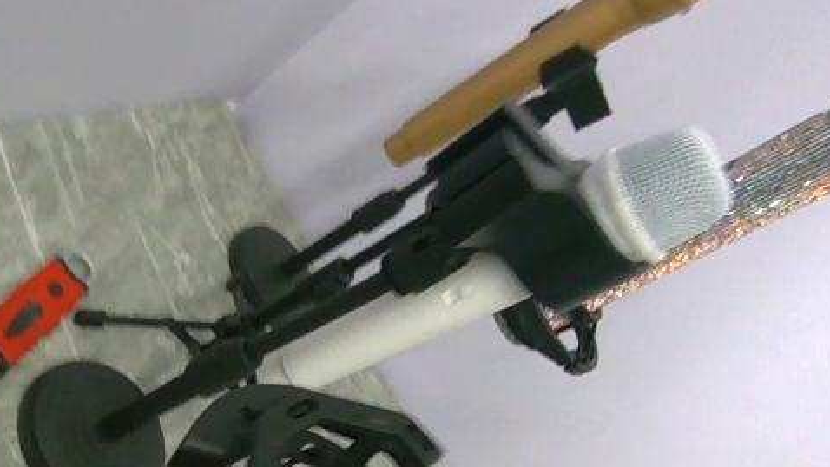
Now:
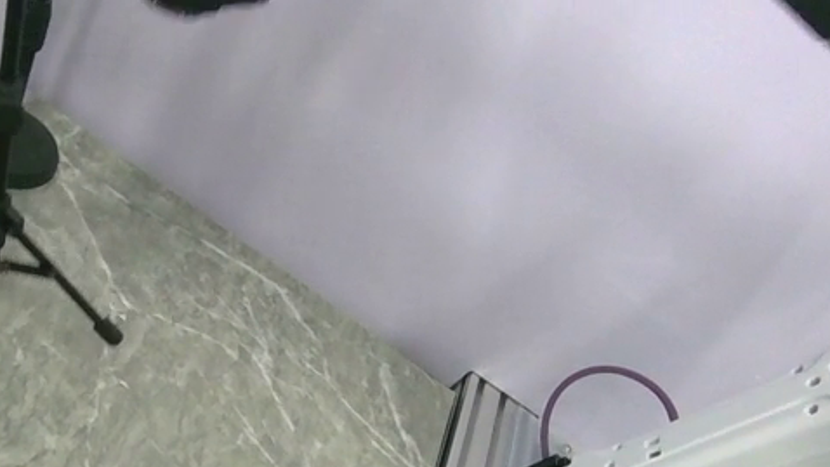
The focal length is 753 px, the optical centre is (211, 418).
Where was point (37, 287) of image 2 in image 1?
hidden
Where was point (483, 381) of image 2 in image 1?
out of view
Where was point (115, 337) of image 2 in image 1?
out of view
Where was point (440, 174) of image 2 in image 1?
out of view
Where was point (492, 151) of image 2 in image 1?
out of view
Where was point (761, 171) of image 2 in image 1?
out of view
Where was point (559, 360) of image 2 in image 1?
out of view
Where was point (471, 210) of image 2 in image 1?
out of view
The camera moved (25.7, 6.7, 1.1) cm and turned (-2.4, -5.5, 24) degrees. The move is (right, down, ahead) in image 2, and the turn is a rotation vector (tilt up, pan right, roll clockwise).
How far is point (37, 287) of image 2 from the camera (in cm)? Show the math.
Match in image 1: hidden, so can't triangulate
Depth by eye ≈ 62.5 cm
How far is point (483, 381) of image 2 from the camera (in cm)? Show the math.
Match in image 1: out of view, so can't triangulate
Depth by eye ≈ 82.5 cm
